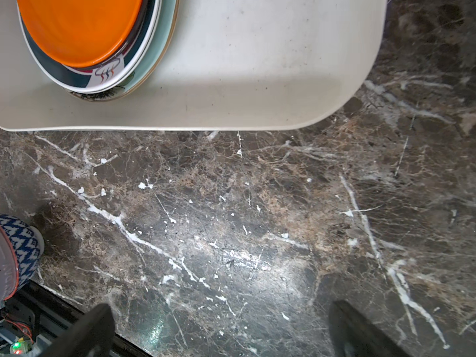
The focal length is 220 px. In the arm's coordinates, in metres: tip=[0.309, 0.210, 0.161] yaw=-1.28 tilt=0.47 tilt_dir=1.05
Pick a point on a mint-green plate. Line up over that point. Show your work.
Mint-green plate: pixel (166, 44)
Where the gripper would land: (266, 219)
Error right in the picture ≈ -0.095 m
Error up in the picture ≈ 0.162 m
Picture right, in the arm's axes = (cos(yaw), sin(yaw)) = (cos(-1.28), sin(-1.28)) = (0.287, -0.958)
Picture up, in the arm's axes = (-sin(yaw), cos(yaw)) = (0.958, 0.287)
Move = error right × picture right + error up × picture up = -0.095 × (0.287, -0.958) + 0.162 × (0.958, 0.287) = (0.128, 0.138) m
New position = tip + move = (0.309, 0.210) + (0.128, 0.138) = (0.437, 0.348) m
Distance to move = √(0.128² + 0.138²) = 0.188 m
Lined up to begin with (within 0.02 m)? 0.188 ≥ 0.02, so no
